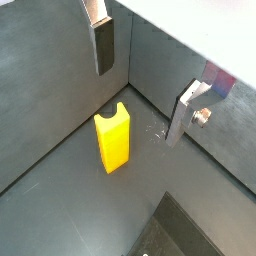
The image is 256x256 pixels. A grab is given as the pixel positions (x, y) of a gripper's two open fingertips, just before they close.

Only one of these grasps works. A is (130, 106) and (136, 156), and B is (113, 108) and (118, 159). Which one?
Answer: B

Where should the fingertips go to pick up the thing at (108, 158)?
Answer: [[93, 145], [130, 121]]

